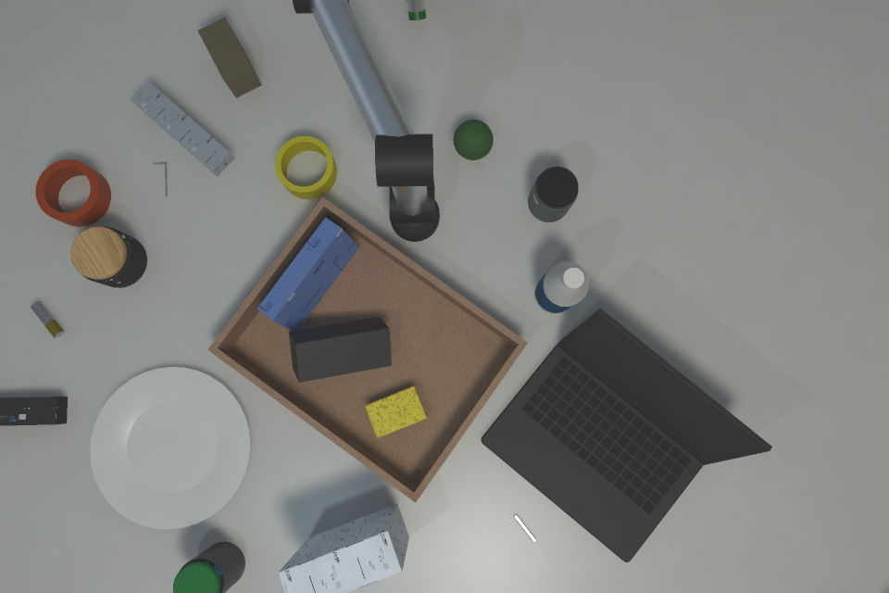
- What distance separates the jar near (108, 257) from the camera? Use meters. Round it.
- 1.2 metres
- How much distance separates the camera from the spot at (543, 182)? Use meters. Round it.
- 1.2 metres
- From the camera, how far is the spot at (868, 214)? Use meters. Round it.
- 1.3 metres
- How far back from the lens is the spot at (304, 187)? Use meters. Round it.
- 1.2 metres
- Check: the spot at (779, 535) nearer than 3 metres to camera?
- yes
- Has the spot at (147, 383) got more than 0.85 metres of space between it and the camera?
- yes
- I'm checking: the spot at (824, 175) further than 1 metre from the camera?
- yes
